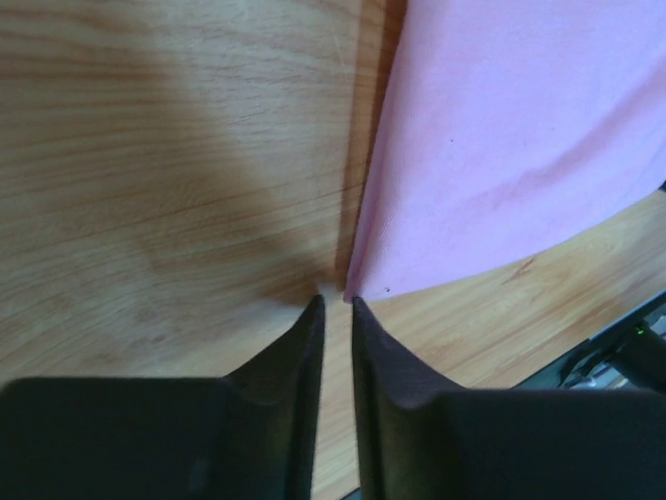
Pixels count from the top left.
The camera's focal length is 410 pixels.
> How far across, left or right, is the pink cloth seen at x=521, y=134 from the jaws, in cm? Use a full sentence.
The left/right gap between the gripper fingers and the pink cloth seen at x=521, y=134 measures 6.4 cm right.
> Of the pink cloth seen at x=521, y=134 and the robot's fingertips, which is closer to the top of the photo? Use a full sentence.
The pink cloth seen at x=521, y=134 is nearer the top of the photo than the robot's fingertips.
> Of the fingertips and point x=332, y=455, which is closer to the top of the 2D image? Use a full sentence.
The fingertips are nearer the top of the 2D image than point x=332, y=455.
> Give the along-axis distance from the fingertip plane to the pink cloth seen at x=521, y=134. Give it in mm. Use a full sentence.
The remaining forward travel before the fingers are even with the pink cloth seen at x=521, y=134 is 42 mm.
